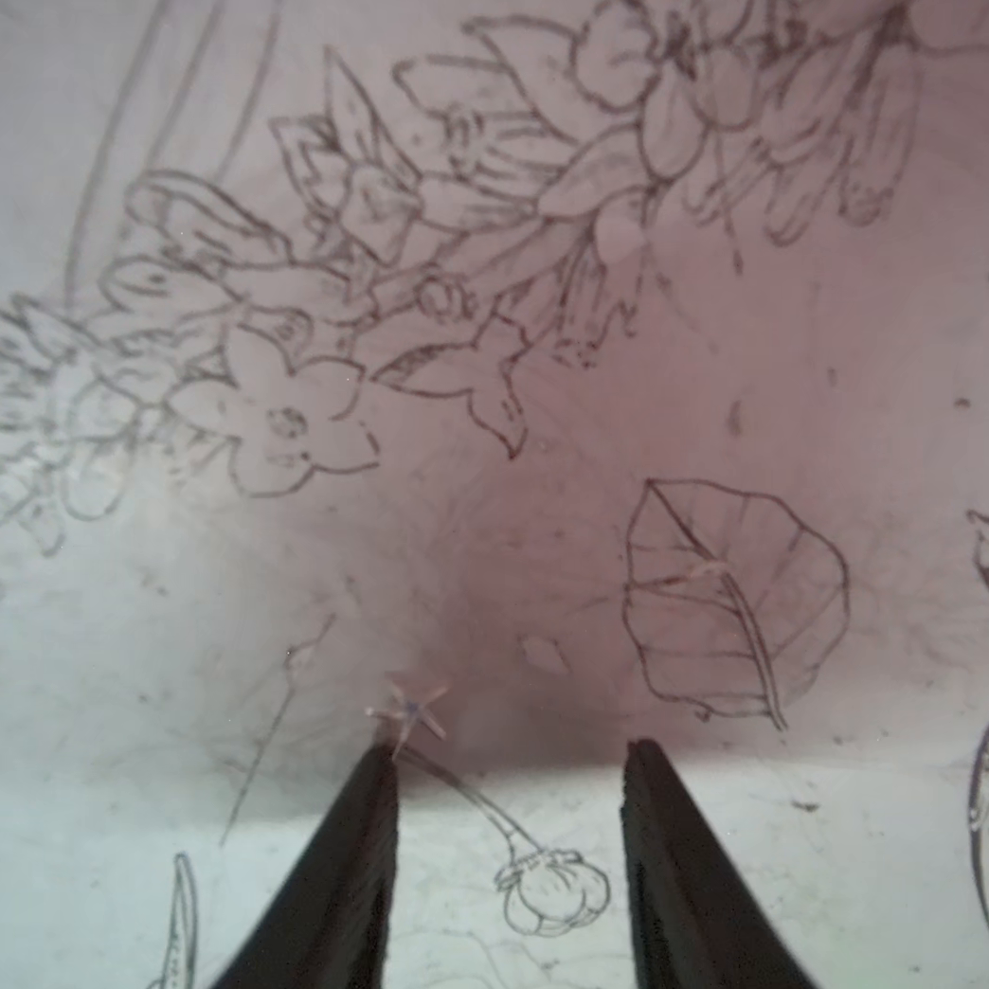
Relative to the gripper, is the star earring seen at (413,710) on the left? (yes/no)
Yes.
